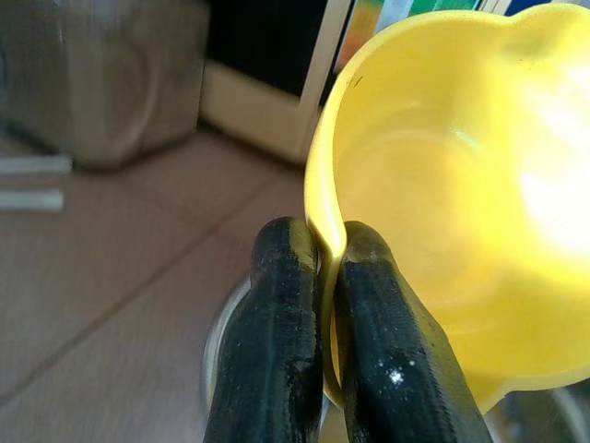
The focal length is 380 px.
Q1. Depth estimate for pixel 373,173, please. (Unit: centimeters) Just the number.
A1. 15.0

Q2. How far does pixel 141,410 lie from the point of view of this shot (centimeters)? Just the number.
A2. 14.8

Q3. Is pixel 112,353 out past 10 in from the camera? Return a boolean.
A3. false

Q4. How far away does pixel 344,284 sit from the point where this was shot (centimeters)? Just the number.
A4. 7.1

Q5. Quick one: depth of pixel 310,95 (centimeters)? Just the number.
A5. 27.3

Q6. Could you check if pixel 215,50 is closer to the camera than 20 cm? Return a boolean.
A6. false

